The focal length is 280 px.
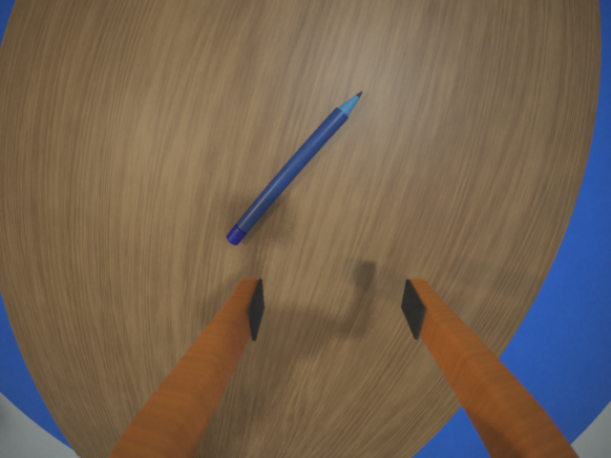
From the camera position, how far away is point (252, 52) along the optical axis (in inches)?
6.29

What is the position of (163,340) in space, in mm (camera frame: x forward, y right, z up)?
(231, -134, -105)

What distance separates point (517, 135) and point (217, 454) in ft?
1.629

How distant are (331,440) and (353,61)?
1.221 ft

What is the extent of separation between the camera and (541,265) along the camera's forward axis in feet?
0.639

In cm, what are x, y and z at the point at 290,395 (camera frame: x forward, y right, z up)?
(24.4, -1.4, -16.2)

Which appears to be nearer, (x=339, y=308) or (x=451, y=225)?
(x=451, y=225)

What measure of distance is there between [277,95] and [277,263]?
11.6 centimetres

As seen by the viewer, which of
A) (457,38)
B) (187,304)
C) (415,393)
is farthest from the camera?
(415,393)

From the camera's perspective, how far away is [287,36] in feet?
0.511

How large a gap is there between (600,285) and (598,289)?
1.12 inches

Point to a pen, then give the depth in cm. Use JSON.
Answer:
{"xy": [291, 170], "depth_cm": 17.2}

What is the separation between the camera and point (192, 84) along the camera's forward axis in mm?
167

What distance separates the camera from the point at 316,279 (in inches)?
8.05

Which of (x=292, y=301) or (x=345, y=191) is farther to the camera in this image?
(x=292, y=301)

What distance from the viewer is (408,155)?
176 millimetres

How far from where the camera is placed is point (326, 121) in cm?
16.4

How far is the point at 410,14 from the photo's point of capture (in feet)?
0.479
